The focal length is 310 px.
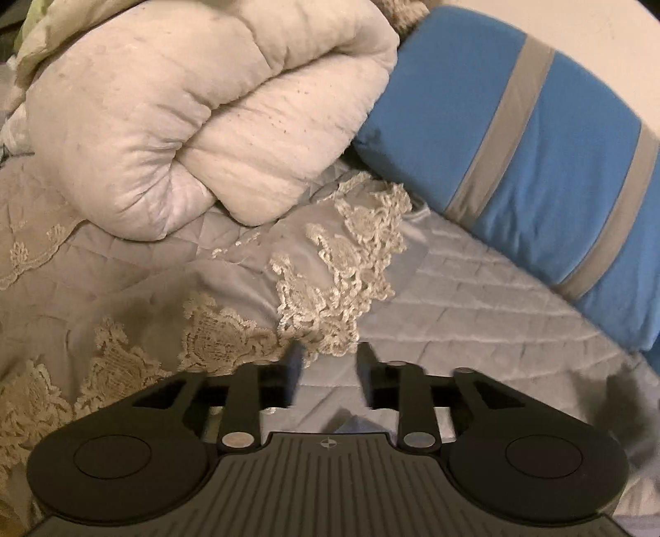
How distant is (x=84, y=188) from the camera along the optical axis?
0.168 metres

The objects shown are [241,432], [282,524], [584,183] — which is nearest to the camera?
[282,524]

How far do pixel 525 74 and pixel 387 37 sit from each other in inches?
7.31

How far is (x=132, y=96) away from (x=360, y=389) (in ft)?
0.818

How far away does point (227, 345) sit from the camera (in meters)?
0.181

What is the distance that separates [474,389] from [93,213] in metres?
0.264

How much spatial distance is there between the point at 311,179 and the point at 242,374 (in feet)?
0.854

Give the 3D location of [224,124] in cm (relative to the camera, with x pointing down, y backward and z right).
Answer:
(-13.8, -24.1, -9.3)

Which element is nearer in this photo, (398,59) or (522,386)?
(522,386)

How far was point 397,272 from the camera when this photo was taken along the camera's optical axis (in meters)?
0.300

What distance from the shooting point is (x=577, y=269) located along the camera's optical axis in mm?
313

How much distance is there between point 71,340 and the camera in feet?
0.466

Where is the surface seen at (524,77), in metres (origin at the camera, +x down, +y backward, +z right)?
(-0.257, -0.271, 0.250)

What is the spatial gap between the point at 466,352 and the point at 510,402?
7.48 inches

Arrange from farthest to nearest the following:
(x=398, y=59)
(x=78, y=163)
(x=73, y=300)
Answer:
(x=398, y=59), (x=73, y=300), (x=78, y=163)

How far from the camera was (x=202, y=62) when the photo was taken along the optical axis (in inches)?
6.58

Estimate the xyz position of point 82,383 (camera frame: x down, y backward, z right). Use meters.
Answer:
(0.061, -0.130, -0.144)

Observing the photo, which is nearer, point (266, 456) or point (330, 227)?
point (266, 456)

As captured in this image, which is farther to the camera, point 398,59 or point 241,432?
point 398,59

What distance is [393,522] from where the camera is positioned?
0.040 meters

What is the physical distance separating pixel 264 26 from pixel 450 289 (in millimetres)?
306

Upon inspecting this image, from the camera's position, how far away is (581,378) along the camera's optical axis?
244mm

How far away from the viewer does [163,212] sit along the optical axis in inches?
8.94
